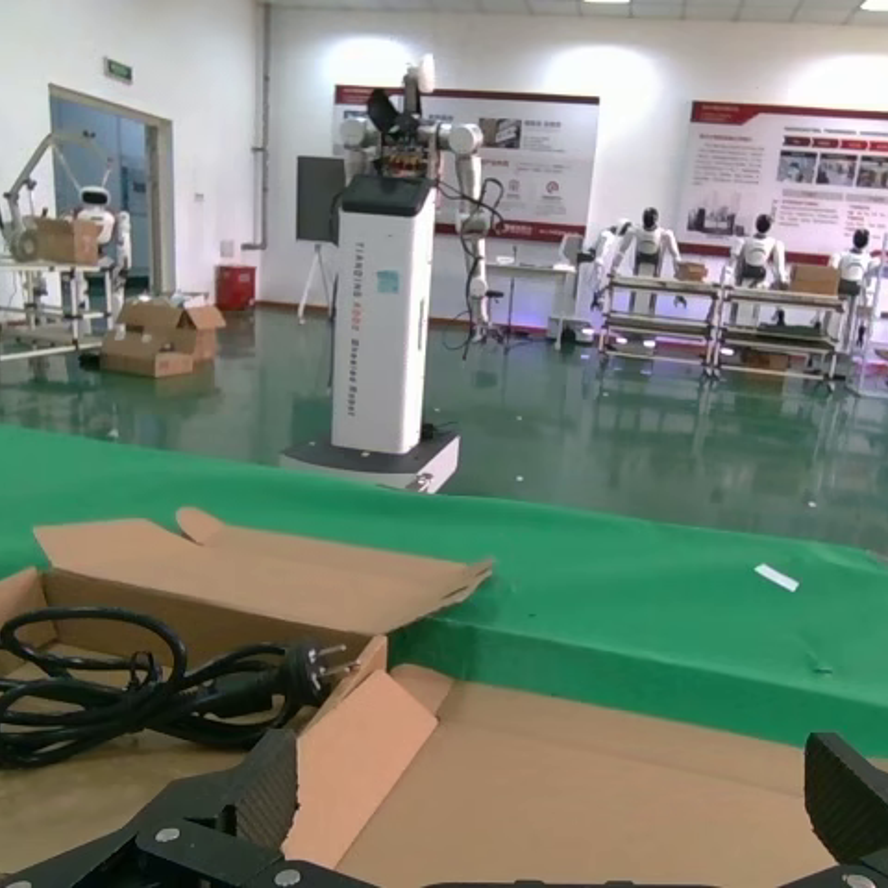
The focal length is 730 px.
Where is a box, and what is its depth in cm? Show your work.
Pixel: (811, 278)
Opposite edges: (792, 276), (838, 282)
Size in the image = √((838 - 792)² + (282 - 276)²) = 46 px
True size ≈ 34.2 cm
Distance = focal length · true size / size in the image = 730 · 34.2 / 46 = 542.7 cm
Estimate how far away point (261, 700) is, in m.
0.399
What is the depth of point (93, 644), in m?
0.478
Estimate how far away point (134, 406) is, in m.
3.977
